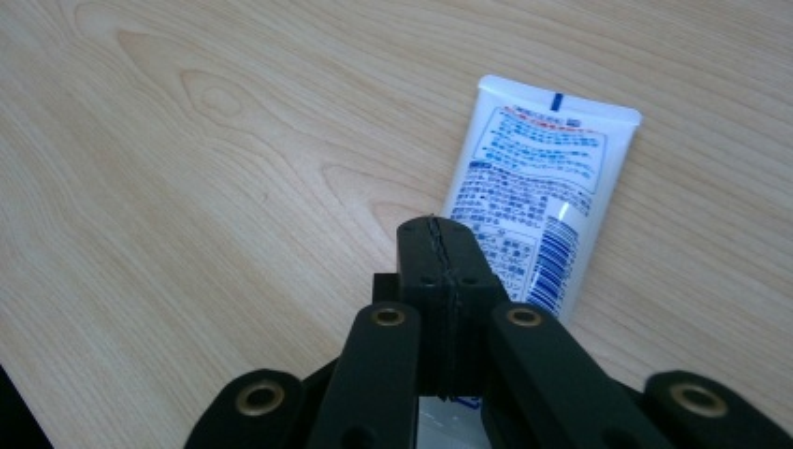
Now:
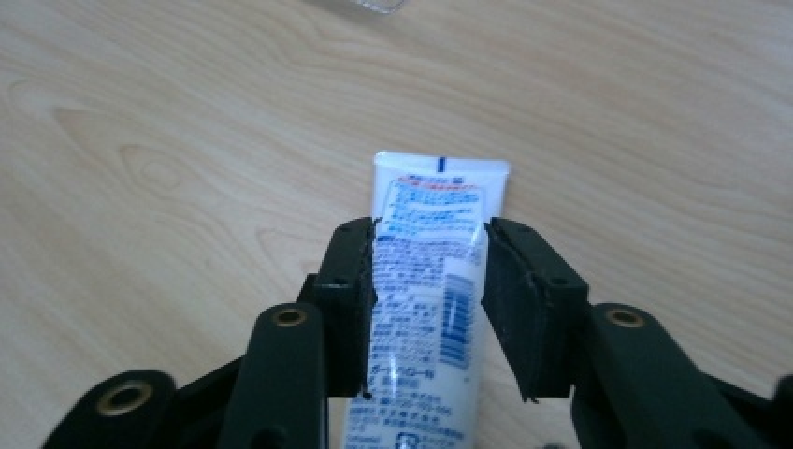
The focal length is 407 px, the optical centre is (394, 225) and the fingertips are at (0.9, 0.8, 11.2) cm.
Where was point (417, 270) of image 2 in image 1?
[514, 205]
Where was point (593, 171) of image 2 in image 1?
[728, 119]
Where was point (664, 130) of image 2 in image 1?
out of view
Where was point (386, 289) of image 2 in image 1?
[472, 217]
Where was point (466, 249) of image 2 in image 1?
[576, 195]
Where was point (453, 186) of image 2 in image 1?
[567, 127]
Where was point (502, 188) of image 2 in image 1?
[629, 138]
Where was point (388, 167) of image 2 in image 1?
[493, 93]
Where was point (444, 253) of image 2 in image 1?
[548, 192]
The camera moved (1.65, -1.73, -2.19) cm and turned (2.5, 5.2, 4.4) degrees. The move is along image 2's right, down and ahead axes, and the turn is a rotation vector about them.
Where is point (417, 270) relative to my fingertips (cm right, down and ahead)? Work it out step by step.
Match in image 1: (514, 205)
Lens distortion: small
Corrected for the turn = (514, 205) rotated by (-2.5, -5.2, -4.4) degrees = (474, 215)
Parallax in x = 474 - 417 = 57 px
Pixels from centre = 474 - 394 = 80 px
Depth = (focal length × move right - pixels from centre × move ahead) / parallax = (407 × 1.65 - 80 × (-2.19)) / 57 = (671.55 - (-175.2)) / 57 = 846.75 / 57 = 14.9 cm
Right of the camera = (x - centre x) × depth / focal length = (417 - 394) × 14.9 / 407 = 0.8 cm
Down from the camera = (y - centre y) × depth / focal length = (270 - 225) × 14.9 / 407 = 1.6 cm
Offset = (right, down, depth) - fingertips = (0.8, 1.6, 14.9) - (0.9, 0.8, 11.2) = (-0.1, 0.8, 3.7) cm
Between the fingers? no
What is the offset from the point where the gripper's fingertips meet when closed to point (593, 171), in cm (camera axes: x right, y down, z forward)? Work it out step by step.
Match in image 1: (728, 119)
Lens distortion: small
Corrected for the turn = (728, 119) rotated by (-2.5, -5.2, -4.4) degrees = (660, 122)
Parallax in x = 660 - 593 = 67 px
Pixels from centre = 660 - 394 = 266 px
Depth = (focal length × move right - pixels from centre × move ahead) / parallax = (407 × 1.65 - 266 × (-2.19)) / 67 = (671.55 - (-582.54)) / 67 = 1254.09 / 67 = 18.7 cm
Right of the camera = (x - centre x) × depth / focal length = (593 - 394) × 18.7 / 407 = 9.1 cm
Down from the camera = (y - centre y) × depth / focal length = (171 - 225) × 18.7 / 407 = -2.5 cm
Offset = (right, down, depth) - fingertips = (9.1, -2.5, 18.7) - (0.9, 0.8, 11.2) = (8.2, -3.3, 7.5) cm
Between the fingers? no
